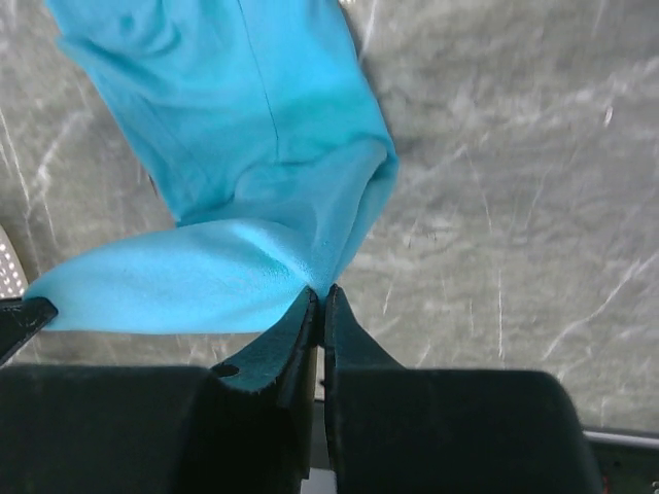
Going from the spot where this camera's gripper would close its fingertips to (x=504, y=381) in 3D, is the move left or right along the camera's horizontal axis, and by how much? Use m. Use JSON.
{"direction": "right", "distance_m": 0.019}

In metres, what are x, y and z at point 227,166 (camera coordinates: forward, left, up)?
(0.306, 0.084, 0.060)

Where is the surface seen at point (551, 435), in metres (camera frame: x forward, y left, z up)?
(0.030, -0.016, -0.014)

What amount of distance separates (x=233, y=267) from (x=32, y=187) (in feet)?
1.051

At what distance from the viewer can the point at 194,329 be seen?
0.207m

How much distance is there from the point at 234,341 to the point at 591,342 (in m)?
0.326

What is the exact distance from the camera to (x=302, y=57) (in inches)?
9.98

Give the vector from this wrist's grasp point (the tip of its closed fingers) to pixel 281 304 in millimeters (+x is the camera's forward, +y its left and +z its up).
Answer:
(25, 19, -7)

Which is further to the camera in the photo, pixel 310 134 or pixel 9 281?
pixel 9 281

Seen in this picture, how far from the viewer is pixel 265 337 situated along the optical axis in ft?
0.315

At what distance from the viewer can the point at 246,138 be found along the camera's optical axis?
0.292 metres

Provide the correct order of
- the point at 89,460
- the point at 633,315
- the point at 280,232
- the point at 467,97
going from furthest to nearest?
the point at 633,315
the point at 467,97
the point at 280,232
the point at 89,460

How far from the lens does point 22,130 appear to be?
34.8 centimetres

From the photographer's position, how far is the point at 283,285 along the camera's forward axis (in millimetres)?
165

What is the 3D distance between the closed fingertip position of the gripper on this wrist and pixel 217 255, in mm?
61

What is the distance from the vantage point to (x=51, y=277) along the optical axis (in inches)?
9.27

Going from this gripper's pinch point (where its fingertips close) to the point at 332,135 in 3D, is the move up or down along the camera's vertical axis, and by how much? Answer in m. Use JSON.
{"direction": "up", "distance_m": 0.093}

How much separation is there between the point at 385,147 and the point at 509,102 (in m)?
0.081

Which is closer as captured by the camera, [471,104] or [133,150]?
[471,104]

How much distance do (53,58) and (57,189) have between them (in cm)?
12.0

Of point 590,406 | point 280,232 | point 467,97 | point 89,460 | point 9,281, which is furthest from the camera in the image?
point 9,281

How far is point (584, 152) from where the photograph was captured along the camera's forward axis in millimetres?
256

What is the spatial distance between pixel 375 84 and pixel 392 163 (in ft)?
0.172

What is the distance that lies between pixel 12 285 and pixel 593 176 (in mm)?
535

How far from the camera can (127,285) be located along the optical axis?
0.700ft

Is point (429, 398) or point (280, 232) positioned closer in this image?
point (429, 398)

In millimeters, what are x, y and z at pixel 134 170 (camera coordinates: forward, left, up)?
(342, 173, 63)
